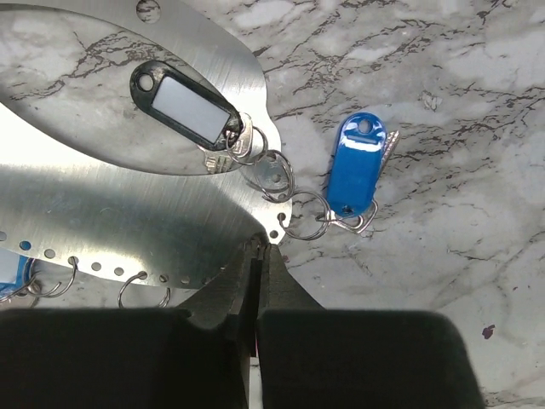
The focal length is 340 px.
[INFO] the blue tag at [360, 149] length estimate: 1.9 inches
[INFO] the blue tag at [360, 149] aperture needed: 0.9 inches
[INFO] the blue tag at [360, 149] camera depth: 6.0 inches
